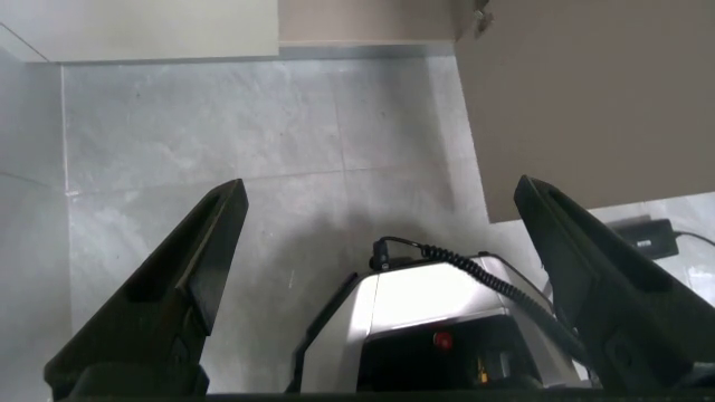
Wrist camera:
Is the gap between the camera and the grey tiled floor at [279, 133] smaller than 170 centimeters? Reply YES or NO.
YES
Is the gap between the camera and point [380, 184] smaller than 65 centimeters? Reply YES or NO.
NO
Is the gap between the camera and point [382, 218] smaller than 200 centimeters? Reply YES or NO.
YES
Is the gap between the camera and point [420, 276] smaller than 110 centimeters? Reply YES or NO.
YES
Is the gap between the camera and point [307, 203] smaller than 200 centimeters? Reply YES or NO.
YES
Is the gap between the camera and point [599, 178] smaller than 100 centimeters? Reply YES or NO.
YES
